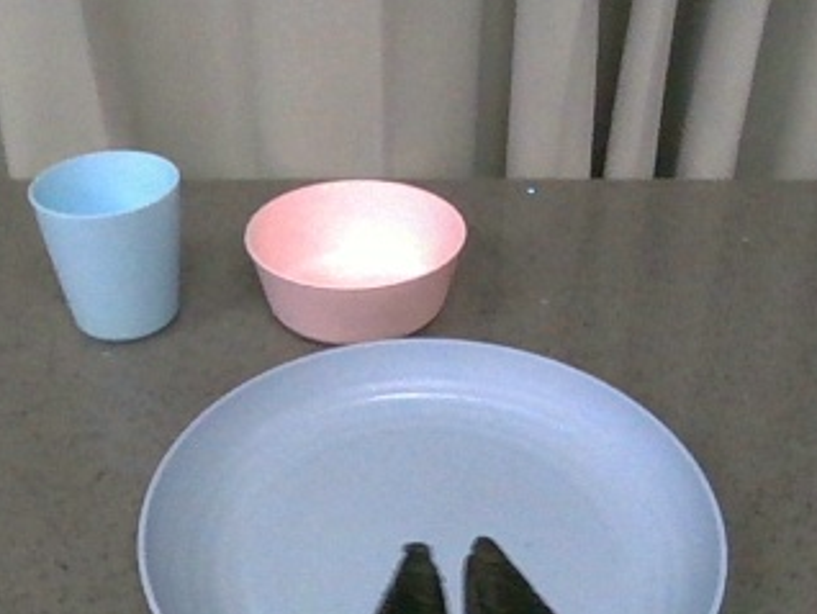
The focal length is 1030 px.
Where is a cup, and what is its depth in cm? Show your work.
Position in the image: (134, 286)
Edges: (104, 152), (104, 337)
Apparent size = 337 − 152 = 185 px
Actual size ≈ 10.1 cm
Depth = focal length × actual size ÷ apparent size = 1030 × 10.1 ÷ 185 = 56.2 cm
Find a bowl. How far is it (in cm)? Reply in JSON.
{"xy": [355, 255], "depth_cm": 60.1}
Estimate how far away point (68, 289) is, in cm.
53.6
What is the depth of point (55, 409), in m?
0.503
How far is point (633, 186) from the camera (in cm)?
70.8
